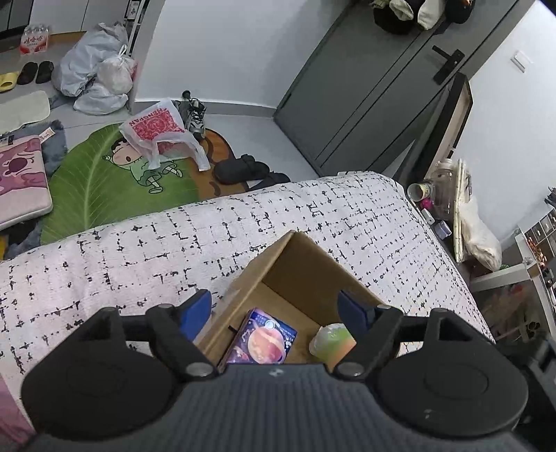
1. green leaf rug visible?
yes
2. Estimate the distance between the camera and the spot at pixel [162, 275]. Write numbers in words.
two hundred twenty-eight millimetres
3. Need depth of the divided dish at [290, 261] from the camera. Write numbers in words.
not in view
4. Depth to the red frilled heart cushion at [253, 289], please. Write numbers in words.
no red frilled heart cushion in view
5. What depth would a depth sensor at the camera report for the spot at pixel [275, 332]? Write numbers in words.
two hundred twenty-six millimetres
